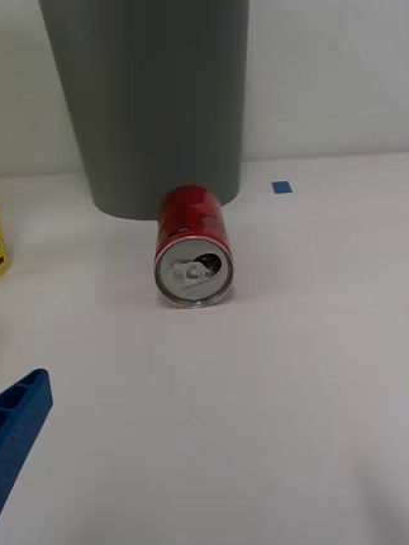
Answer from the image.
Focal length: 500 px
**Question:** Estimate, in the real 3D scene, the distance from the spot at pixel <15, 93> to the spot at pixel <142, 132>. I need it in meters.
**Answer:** 0.242 meters

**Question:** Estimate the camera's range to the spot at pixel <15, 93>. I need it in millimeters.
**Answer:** 581 millimeters

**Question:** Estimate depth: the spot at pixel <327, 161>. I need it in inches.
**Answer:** 24.0 inches

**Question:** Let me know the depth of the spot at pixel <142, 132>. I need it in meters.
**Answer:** 0.431 meters

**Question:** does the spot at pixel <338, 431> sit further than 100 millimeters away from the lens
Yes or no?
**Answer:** Yes

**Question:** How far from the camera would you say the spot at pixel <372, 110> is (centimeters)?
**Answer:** 60.4 centimeters

